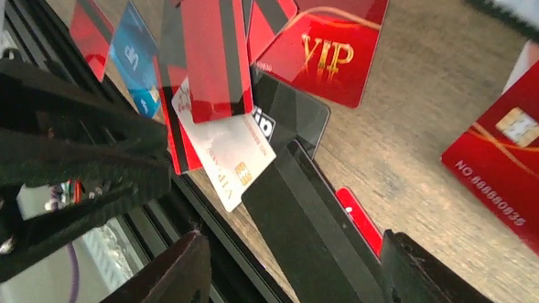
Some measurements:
Question: If the red credit card near (322, 54) is handed over to where the blue VIP credit card near (133, 47) sits, which way does it travel in the image, left or right?
Answer: Left.

Question: If the robot kept only the left half of the image, would the blue VIP credit card near (133, 47) still be visible?
Answer: Yes.

